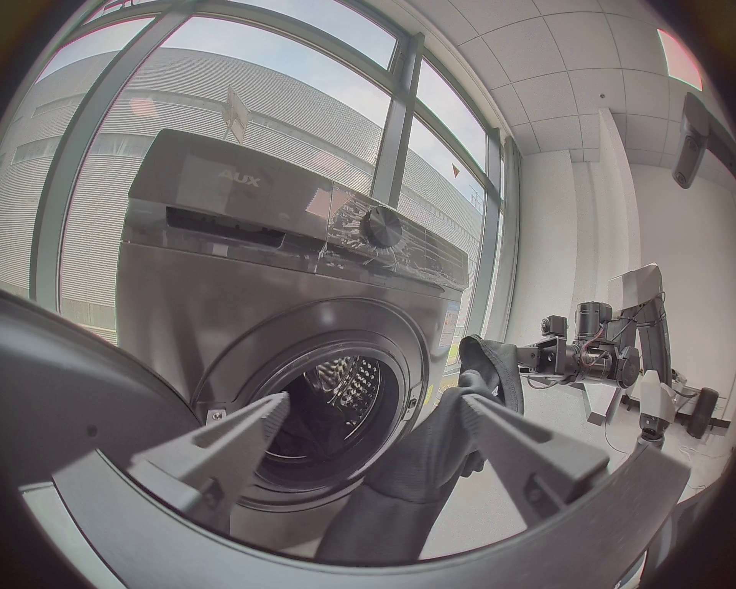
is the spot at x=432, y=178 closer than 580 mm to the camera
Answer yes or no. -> No.
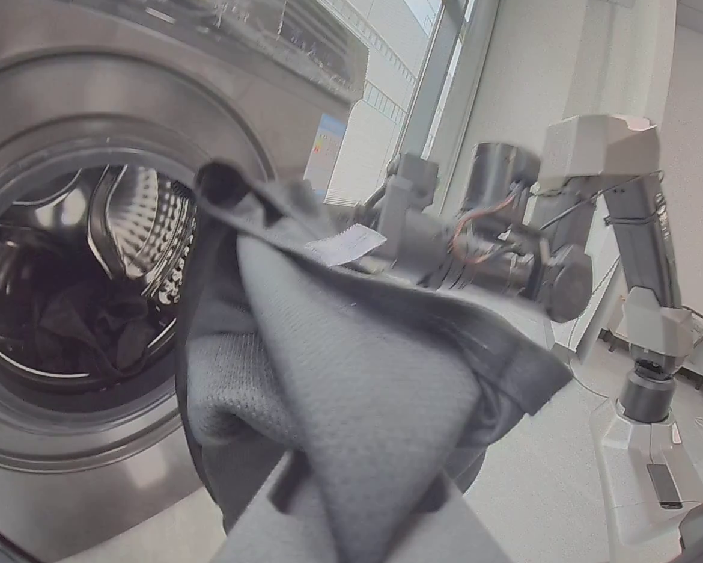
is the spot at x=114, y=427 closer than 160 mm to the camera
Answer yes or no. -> No.
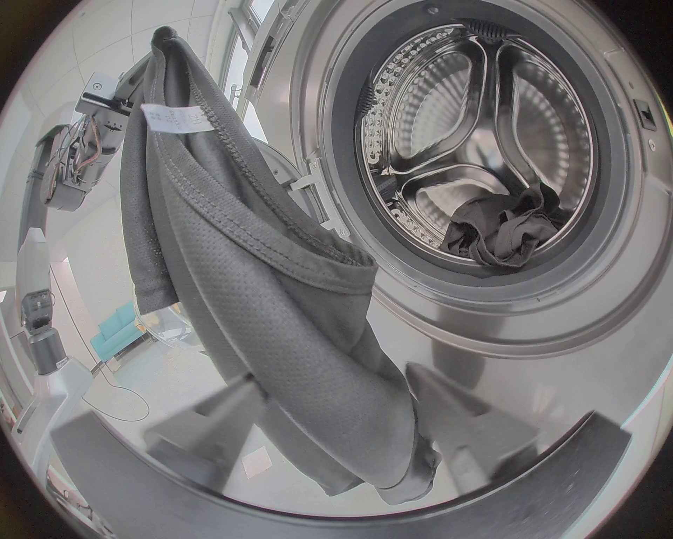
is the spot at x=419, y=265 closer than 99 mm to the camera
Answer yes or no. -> No.
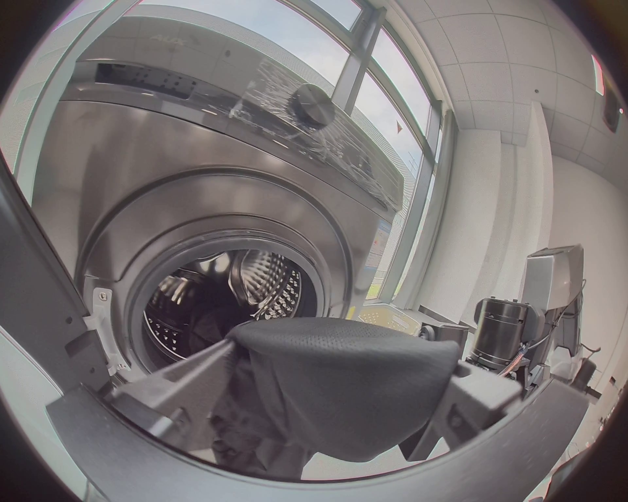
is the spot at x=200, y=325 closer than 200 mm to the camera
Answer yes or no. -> No.
